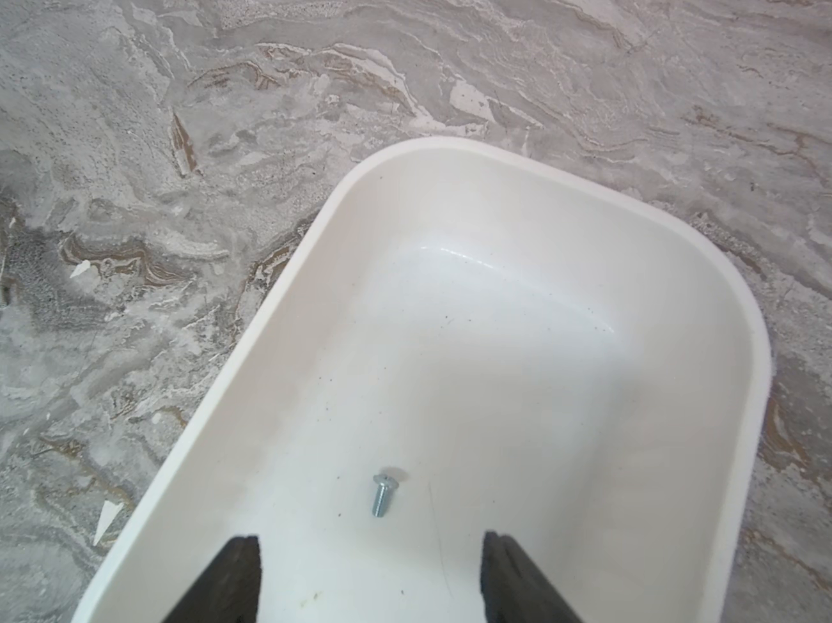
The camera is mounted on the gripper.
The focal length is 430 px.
The screw at <387, 485>: still ahead of the fingertips after they advance 110 mm in the direction they face? Format: JSON
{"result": false}
Is the robot's tool lined up with the screw at <387, 485>, allowing 41 mm of error? Format: JSON
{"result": false}
